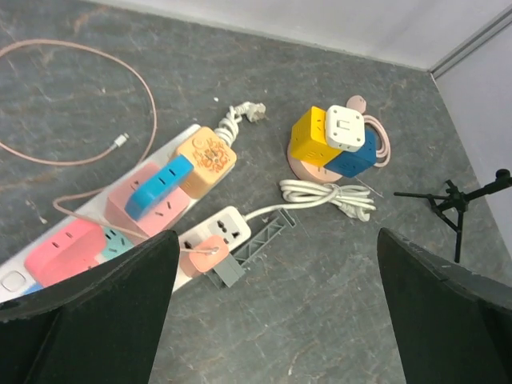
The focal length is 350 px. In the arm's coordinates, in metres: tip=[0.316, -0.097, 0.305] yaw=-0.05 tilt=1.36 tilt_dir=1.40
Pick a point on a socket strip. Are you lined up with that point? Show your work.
Socket strip: at (7, 282)
Spot straight below the gripper: (153, 312)
Error right in the image ≈ -0.135 m
Error up in the image ≈ 0.016 m
Image right, in the arm's axes = (cos(yaw), sin(yaw)) = (cos(-0.05), sin(-0.05)) = (0.999, -0.050)
Image up, in the arm's axes = (-sin(yaw), cos(yaw)) = (0.050, 0.999)
Move = error right × image right + error up × image up = -0.135 × (0.999, -0.050) + 0.016 × (0.050, 0.999) = (-0.134, 0.023) m
Target = tip + move = (0.316, -0.097) + (-0.134, 0.023) = (0.182, -0.074) m
Distance to move = √((-0.134)² + 0.023²) = 0.136 m
Lined up (within 0.02 m)? 0.136 ≥ 0.02, so no
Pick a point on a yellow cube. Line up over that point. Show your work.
Yellow cube: at (311, 151)
Spot straight below the gripper: (153, 312)
Error right in the image ≈ 0.180 m
Error up in the image ≈ 0.227 m
Image right, in the arm's axes = (cos(yaw), sin(yaw)) = (cos(-0.05), sin(-0.05)) = (0.999, -0.050)
Image up, in the arm's axes = (-sin(yaw), cos(yaw)) = (0.050, 0.999)
Move = error right × image right + error up × image up = 0.180 × (0.999, -0.050) + 0.227 × (0.050, 0.999) = (0.191, 0.218) m
Target = tip + move = (0.316, -0.097) + (0.191, 0.218) = (0.507, 0.121) m
Distance to move = √(0.191² + 0.218²) = 0.290 m
Lined up before the move (within 0.02 m)? 0.290 ≥ 0.02, so no
